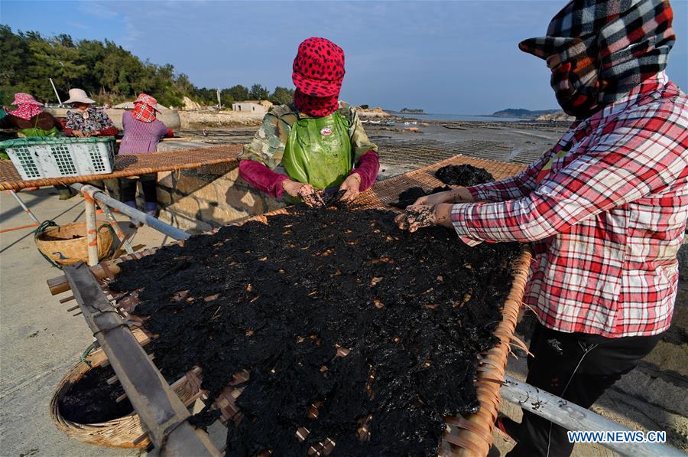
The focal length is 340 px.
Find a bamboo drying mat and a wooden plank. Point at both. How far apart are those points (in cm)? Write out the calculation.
Bamboo drying mat: at (491, 362), depth ≈ 101.6 cm
Wooden plank: at (137, 372), depth ≈ 95.7 cm
Gap across the image ≈ 101.0 cm
Depth gap = 101.6 - 95.7 = 5.9 cm
Total distance = sqrt(gap across the image^2 + depth gap^2) = sqrt(101.0^2 + 5.9^2) = 101.2 cm
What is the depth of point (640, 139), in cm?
104.1
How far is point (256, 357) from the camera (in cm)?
105.1
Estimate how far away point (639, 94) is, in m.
1.142
